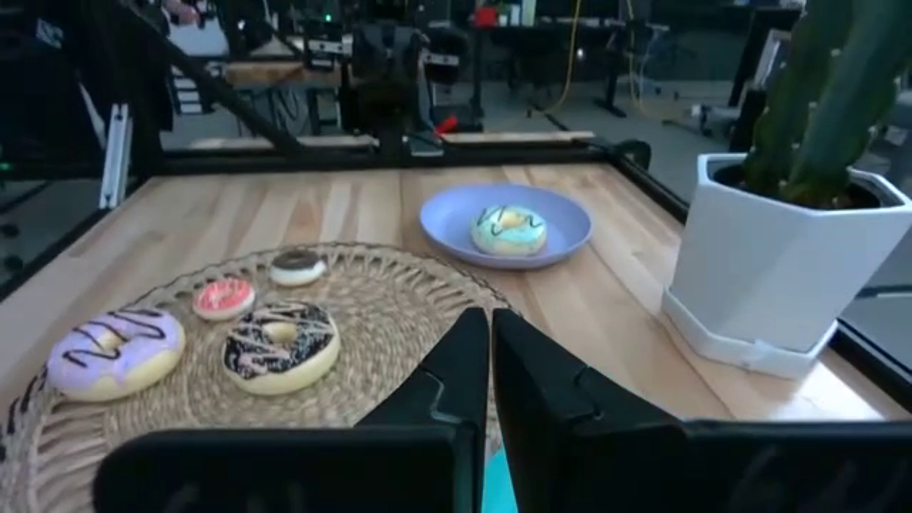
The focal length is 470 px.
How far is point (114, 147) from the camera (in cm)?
63.2
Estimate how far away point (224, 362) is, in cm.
31.9
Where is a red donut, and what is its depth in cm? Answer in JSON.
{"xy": [225, 297], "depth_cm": 39.6}
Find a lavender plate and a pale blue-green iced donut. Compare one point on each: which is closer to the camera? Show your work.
Lavender plate: at (453, 207), depth ≈ 58.5 cm
Pale blue-green iced donut: at (508, 227), depth ≈ 49.8 cm
Depths: 49.8 < 58.5
Closer: pale blue-green iced donut
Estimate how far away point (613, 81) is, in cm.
415.9
